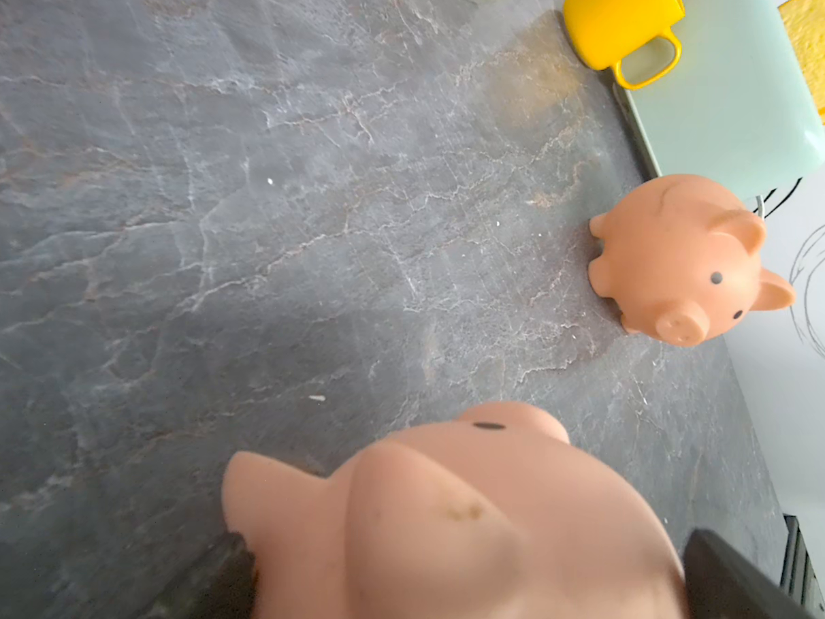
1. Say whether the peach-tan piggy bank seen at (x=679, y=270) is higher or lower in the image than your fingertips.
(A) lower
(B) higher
B
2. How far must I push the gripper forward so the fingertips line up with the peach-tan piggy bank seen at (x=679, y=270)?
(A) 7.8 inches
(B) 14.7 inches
A
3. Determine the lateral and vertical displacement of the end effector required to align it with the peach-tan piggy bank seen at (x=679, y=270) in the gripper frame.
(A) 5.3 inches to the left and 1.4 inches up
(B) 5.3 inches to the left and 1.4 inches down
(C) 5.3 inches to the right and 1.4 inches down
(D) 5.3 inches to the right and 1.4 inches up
C
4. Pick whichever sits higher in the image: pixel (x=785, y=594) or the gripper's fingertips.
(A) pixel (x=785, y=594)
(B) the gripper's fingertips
B
